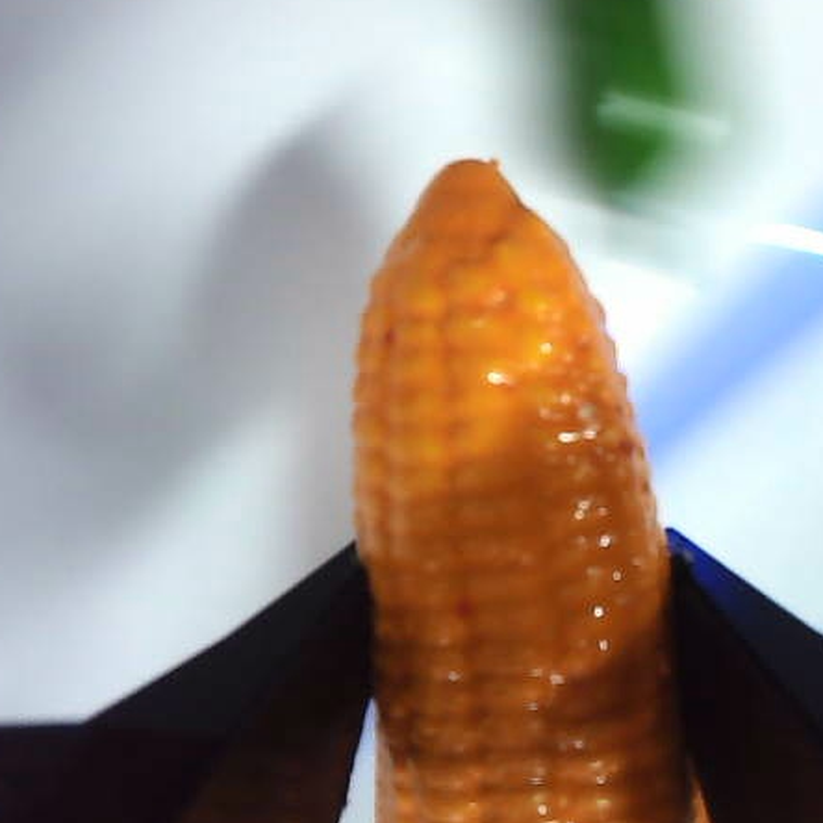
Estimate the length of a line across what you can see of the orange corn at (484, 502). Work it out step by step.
True size ≈ 3.9 cm
Edge pixels: (356, 512), (652, 491)
Apparent size = √((652 − 356)² + (512 − 491)²) = 297 px
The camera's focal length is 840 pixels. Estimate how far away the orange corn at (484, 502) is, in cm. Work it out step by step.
Distance = focal length × true size / apparent size = 840 × 3.9 / 297 = 11.0 cm
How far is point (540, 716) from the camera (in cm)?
10.1
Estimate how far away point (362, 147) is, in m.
0.179
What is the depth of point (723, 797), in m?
0.103
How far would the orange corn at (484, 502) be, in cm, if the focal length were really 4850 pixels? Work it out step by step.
Distance = focal length × true size / apparent size = 4850 × 3.9 / 297 = 63.7 cm
